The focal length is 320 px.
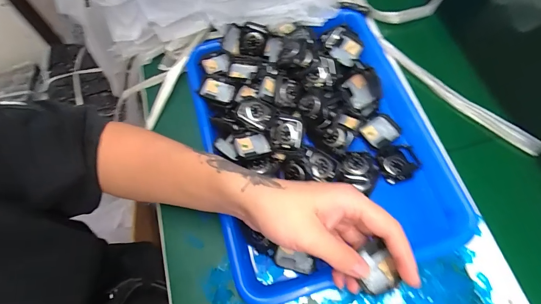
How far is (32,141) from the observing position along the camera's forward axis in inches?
11.55

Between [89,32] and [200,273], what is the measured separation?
0.350m

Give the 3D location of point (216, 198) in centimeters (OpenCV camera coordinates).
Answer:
(-4.9, 4.2, 28.7)

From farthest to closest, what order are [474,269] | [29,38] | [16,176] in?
1. [29,38]
2. [474,269]
3. [16,176]

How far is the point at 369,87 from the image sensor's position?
374 millimetres

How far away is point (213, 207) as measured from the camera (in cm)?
30.3

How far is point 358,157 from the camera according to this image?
0.366 meters

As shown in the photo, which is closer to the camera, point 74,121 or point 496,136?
point 74,121

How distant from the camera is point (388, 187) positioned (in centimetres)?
36.1

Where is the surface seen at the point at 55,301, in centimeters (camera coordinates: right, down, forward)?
(-20.6, 14.3, 30.1)

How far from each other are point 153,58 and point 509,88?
90.4 cm

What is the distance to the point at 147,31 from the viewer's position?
0.419m

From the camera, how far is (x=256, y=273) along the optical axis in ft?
1.088

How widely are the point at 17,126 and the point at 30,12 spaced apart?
4.092 ft

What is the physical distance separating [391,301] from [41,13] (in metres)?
1.593

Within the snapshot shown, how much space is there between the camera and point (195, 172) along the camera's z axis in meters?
0.295

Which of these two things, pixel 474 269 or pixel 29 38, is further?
pixel 29 38

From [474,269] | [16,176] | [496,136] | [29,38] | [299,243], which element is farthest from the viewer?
[29,38]

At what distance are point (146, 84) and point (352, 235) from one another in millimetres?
331

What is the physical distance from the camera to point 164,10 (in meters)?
0.392

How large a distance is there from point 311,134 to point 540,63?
761 millimetres

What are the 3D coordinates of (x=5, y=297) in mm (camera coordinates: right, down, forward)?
(-219, 120, 260)

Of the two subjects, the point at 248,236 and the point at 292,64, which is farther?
the point at 292,64
